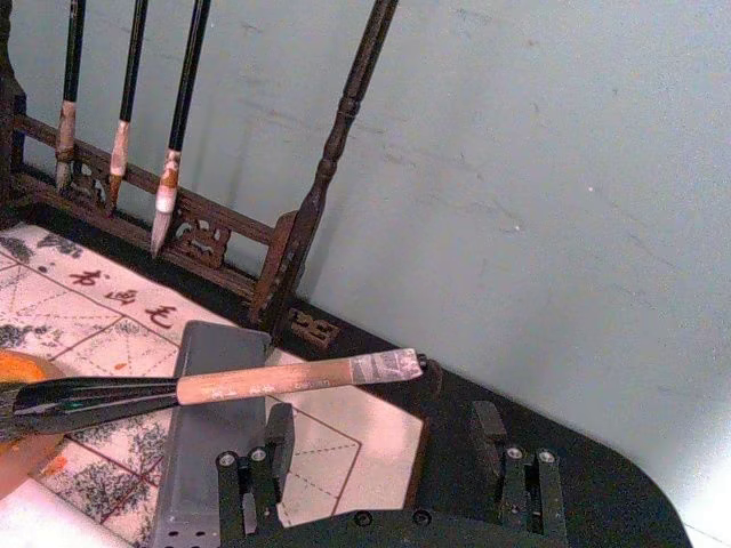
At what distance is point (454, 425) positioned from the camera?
0.37m

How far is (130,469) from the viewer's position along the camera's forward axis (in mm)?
242

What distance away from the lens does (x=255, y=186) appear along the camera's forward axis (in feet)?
1.44

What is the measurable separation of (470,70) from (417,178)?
3.73 inches

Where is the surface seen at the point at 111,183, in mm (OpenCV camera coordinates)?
(-180, -65, 320)

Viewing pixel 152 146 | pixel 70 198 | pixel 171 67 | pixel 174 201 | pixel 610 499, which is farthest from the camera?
pixel 152 146

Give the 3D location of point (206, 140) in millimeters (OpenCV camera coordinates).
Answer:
(-153, -130, 437)

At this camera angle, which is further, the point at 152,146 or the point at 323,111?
the point at 152,146

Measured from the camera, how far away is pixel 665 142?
33.2cm

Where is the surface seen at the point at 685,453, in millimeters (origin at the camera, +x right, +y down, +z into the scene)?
(303, 169, 418)

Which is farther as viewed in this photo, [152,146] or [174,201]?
[152,146]

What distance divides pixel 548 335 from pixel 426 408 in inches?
5.27

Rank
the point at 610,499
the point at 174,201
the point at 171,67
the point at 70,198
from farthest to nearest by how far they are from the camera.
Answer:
the point at 171,67 → the point at 610,499 → the point at 70,198 → the point at 174,201

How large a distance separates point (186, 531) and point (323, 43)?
0.36 meters

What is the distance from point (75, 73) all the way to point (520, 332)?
1.333 ft

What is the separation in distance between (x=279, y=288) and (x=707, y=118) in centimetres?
32.8

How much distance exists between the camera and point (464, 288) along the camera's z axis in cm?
41.8

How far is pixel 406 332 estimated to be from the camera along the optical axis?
451 millimetres

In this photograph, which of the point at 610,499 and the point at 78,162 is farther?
the point at 610,499

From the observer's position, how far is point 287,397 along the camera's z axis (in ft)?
1.08

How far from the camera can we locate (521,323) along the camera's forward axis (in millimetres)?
415

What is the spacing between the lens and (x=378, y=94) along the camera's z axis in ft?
1.24

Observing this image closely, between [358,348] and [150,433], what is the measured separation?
0.20m
